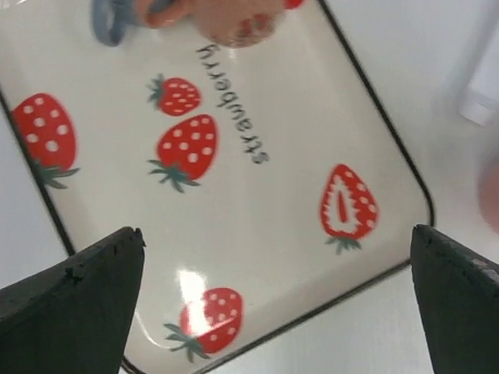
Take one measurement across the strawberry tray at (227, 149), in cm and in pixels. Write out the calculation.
True size ≈ 26.6 cm
Opposite edges: (46, 201), (349, 51)
Size in the image = √((349 − 46)² + (201 − 51)²) = 338 px
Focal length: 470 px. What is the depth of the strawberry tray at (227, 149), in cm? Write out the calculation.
Distance = focal length × true size ÷ size in the image = 470 × 26.6 ÷ 338 = 37.0 cm
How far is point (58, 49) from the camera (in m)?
0.380
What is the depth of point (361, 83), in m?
0.377
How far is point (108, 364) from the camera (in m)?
0.117
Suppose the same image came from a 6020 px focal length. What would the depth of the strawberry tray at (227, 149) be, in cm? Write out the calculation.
Distance = focal length × true size ÷ size in the image = 6020 × 26.6 ÷ 338 = 473.8 cm
